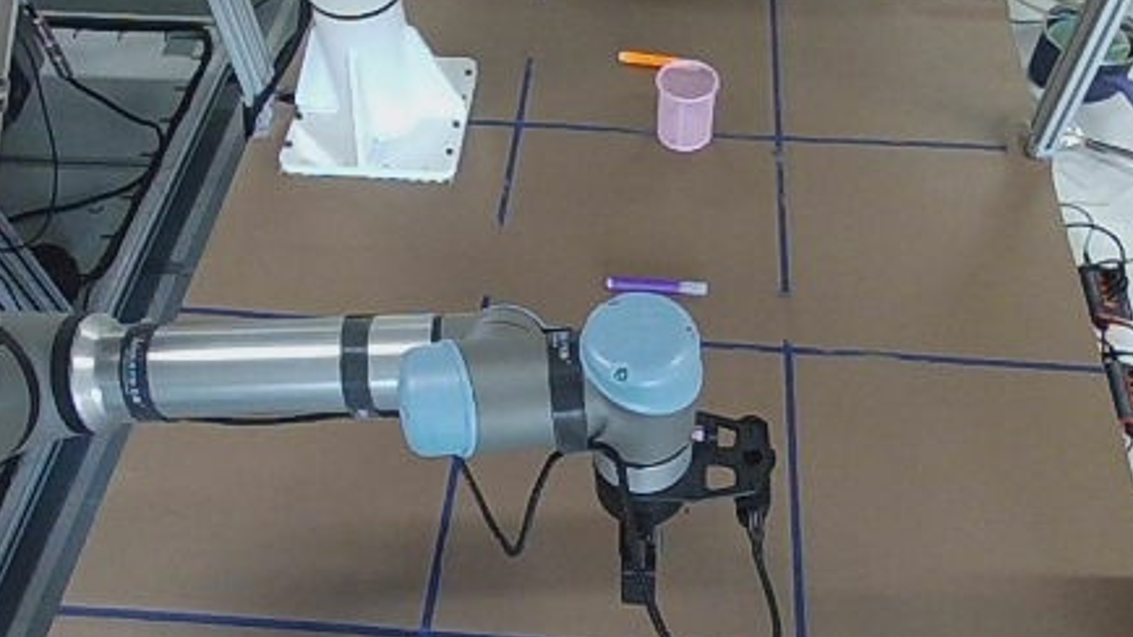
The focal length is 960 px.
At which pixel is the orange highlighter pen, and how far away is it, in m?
(625, 56), 1.572 m
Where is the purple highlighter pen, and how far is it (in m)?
(687, 285), 1.294 m
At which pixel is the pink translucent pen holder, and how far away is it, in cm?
(685, 100), 139.5 cm
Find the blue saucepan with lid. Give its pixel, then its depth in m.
(1113, 79), 1.614 m
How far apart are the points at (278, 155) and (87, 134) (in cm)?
145.9
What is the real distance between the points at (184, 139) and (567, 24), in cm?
138.4
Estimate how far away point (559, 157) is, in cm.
144.8
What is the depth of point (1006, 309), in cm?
127.9
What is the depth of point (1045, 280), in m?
1.306
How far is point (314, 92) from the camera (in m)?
1.457
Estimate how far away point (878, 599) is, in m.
1.049
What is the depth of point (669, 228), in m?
1.361
